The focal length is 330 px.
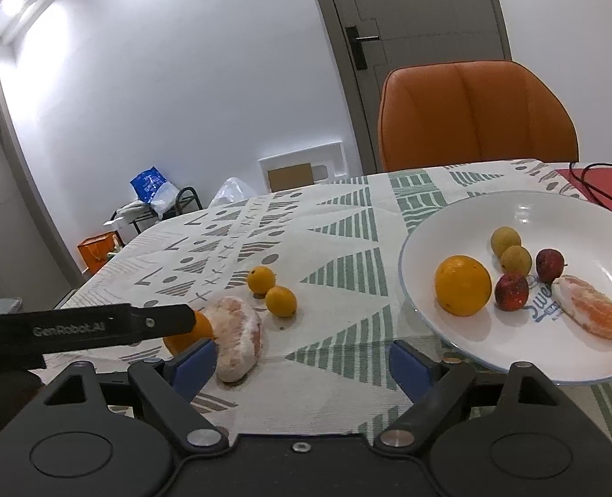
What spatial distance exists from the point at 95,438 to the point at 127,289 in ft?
1.239

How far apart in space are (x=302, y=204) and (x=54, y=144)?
256.8cm

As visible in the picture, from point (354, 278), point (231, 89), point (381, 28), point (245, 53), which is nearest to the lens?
point (354, 278)

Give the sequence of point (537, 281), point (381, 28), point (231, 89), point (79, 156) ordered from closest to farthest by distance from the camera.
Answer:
point (537, 281)
point (381, 28)
point (231, 89)
point (79, 156)

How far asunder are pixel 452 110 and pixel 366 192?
388 mm

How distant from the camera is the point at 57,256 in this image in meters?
2.183

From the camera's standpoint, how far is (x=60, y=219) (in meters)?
2.194

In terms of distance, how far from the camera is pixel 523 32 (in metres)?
0.975

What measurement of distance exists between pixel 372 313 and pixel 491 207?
0.144 metres

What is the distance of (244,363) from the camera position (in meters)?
0.210

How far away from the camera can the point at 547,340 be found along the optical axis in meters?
0.156

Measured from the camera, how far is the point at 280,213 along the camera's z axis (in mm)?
443

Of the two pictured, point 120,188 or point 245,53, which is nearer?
point 245,53

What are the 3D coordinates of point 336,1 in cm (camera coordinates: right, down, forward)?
(15.0, -120.0, 125.8)

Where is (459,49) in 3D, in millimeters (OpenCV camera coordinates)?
(741, -973, 1257)

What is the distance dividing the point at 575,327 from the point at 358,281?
0.568 feet

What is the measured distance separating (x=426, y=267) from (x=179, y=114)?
1.873 meters

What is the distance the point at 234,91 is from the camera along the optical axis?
1595mm

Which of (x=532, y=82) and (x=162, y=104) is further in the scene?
(x=162, y=104)

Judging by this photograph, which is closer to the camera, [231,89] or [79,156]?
[231,89]

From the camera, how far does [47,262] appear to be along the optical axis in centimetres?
212.2

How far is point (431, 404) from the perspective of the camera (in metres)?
0.066

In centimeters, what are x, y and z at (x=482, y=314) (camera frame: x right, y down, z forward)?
(11.6, 4.2, 19.2)
